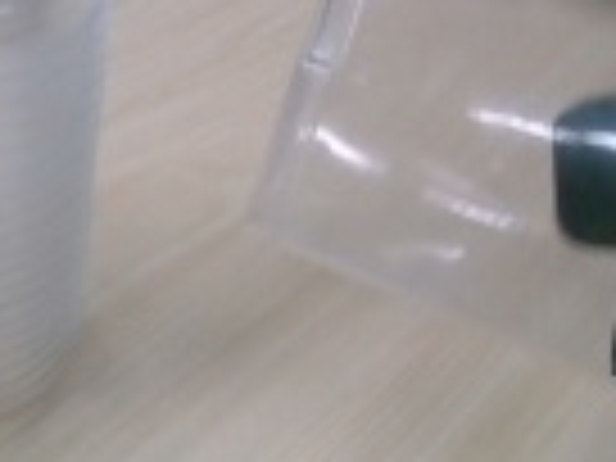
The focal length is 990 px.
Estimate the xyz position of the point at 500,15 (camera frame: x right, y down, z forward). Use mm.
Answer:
(32, -36, 169)

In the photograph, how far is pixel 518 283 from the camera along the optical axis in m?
0.18

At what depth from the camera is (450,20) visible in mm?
169

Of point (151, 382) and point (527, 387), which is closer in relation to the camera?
point (151, 382)

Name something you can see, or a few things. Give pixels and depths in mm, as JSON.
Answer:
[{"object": "tipped cup", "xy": [572, 178], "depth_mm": 166}]

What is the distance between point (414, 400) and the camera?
9.98 inches

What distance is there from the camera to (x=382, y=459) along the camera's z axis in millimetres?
237

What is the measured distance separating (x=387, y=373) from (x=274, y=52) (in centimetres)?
16.0

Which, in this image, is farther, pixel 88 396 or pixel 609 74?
pixel 88 396

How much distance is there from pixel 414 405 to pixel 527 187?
3.85 inches

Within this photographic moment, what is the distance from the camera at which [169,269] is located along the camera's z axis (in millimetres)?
271

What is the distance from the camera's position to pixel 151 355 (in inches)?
9.65

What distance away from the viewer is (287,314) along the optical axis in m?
0.27

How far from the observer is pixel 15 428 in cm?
21.9

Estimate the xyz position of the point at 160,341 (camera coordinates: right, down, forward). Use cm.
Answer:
(-3.8, 2.8, 24.9)

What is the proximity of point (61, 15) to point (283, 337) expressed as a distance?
115mm

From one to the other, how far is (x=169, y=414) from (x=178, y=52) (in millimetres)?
170
